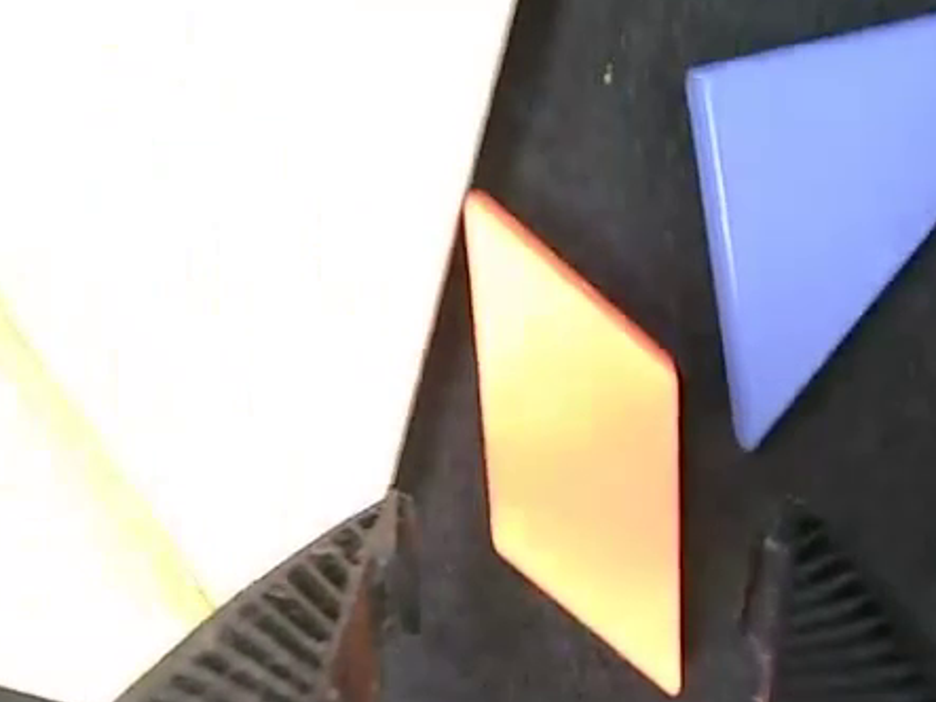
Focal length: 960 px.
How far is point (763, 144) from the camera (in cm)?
11.4
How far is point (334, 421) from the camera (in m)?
0.133
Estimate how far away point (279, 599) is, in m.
0.107
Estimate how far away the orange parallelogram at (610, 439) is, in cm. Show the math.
Actual size ≈ 2.7 cm
Edge pixels: (485, 451), (678, 434)
Size in the image = sqrt((678 - 485)^2 + (451 - 434)^2) = 194 px
Depth = focal length * actual size / size in the image = 960 * 2.7 / 194 = 13.4 cm
